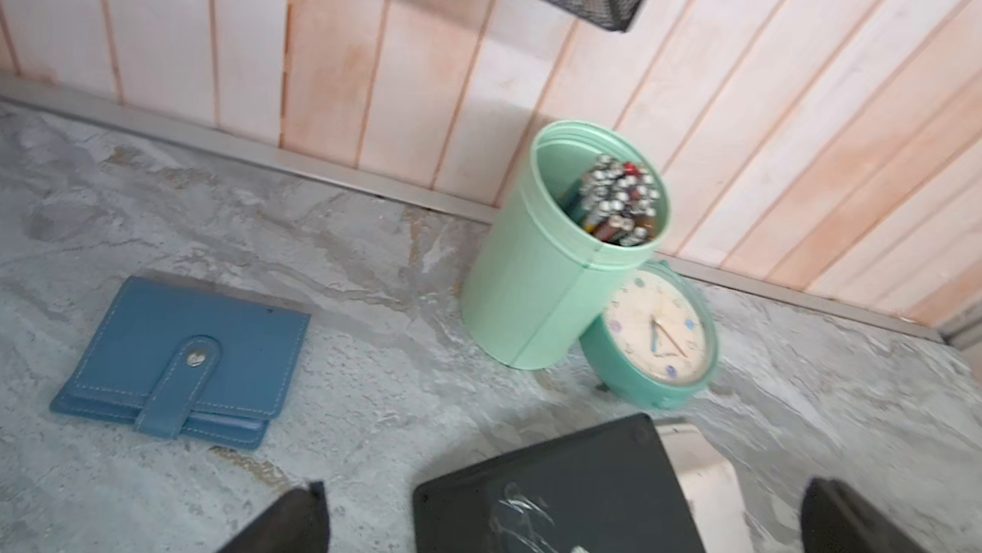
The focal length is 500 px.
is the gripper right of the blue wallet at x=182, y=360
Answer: Yes.
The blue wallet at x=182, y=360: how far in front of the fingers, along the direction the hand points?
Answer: 0.159 meters.
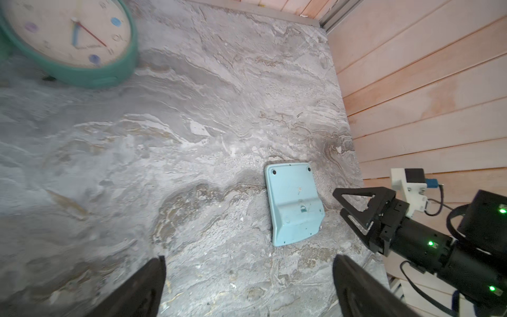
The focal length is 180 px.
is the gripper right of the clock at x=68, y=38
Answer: Yes.
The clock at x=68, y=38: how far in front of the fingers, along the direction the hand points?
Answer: 0.177 meters.
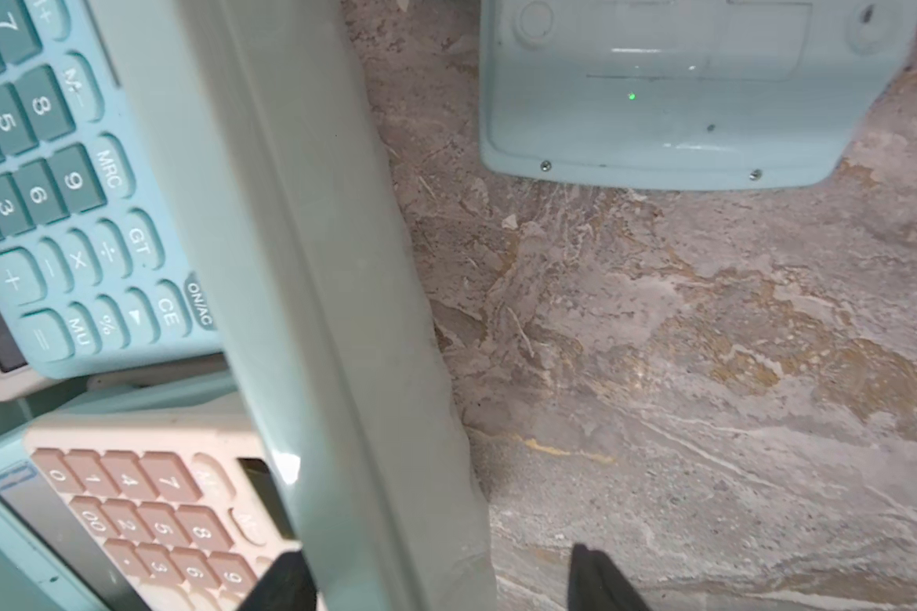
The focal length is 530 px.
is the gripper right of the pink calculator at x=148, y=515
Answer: Yes.
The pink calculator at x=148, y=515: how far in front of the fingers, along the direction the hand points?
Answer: 0.058 meters.
